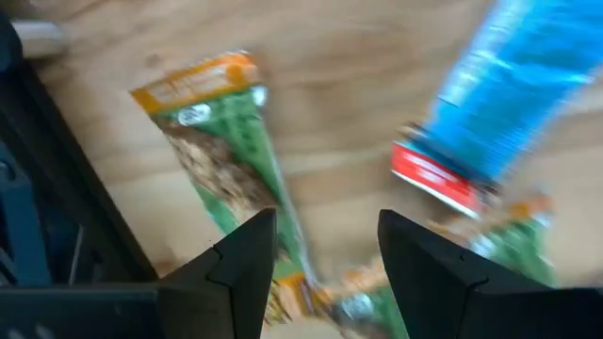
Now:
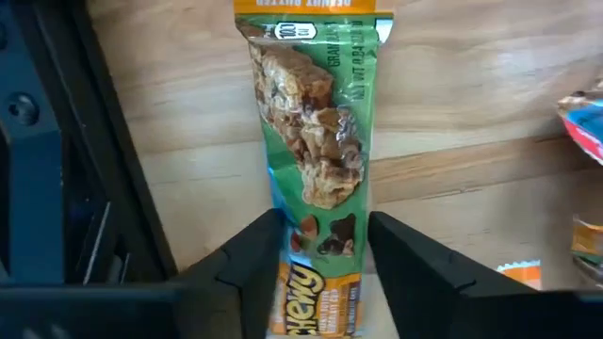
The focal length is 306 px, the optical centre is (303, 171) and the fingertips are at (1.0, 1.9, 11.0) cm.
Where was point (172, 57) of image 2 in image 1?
[112, 109]
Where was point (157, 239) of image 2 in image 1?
[129, 245]
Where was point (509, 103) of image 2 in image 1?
[375, 128]
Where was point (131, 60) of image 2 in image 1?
[82, 113]
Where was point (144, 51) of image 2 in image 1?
[90, 104]
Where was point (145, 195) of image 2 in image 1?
[114, 213]
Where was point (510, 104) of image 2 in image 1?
[376, 129]
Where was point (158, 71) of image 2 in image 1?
[105, 120]
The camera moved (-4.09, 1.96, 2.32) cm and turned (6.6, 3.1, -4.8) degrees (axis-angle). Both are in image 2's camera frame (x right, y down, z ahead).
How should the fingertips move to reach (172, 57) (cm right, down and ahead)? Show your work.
Match in image 1: (112, 109)
Lens distortion: small
Without the rotation = (112, 109) rotated by (-6.6, -3.1, 4.8) degrees = (97, 127)
Shift in x = 97 - 172 = -75 px
Pixels from centre = 97 - 303 = -206 px
Depth = (focal length * move right - pixels from centre * move ahead) / shift = (306 * (-4.09) - (-206) * 2.32) / (-75) = (-1251.54 - (-477.92)) / (-75) = -773.62 / (-75) = 10.3 cm
Right of the camera = (x - centre x) * depth / focal length = (172 - 303) * 10.3 / 306 = -4.4 cm
Down from the camera = (y - centre y) * depth / focal length = (57 - 171) * 10.3 / 306 = -3.8 cm
Offset = (right, down, depth) - fingertips = (-4.4, -3.8, 10.3) - (1.0, 1.9, 11.0) = (-5.4, -5.7, -0.7) cm
Is that point where the fingertips would close? no
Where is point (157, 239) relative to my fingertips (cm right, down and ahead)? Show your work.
Match in image 1: (129, 245)
Lens distortion: small
Without the rotation = (129, 245) rotated by (-6.6, -3.1, 4.8) degrees = (92, 270)
Shift in x = 92 - 157 = -65 px
Pixels from centre = 92 - 303 = -211 px
Depth = (focal length * move right - pixels from centre * move ahead) / shift = (306 * (-4.09) - (-211) * 2.32) / (-65) = (-1251.54 - (-489.52)) / (-65) = -762.02 / (-65) = 11.7 cm
Right of the camera = (x - centre x) * depth / focal length = (157 - 303) * 11.7 / 306 = -5.6 cm
Down from the camera = (y - centre y) * depth / focal length = (239 - 171) * 11.7 / 306 = 2.6 cm
Offset = (right, down, depth) - fingertips = (-5.6, 2.6, 11.7) - (1.0, 1.9, 11.0) = (-6.6, 0.7, 0.7) cm
Is that point where the fingertips would close? no
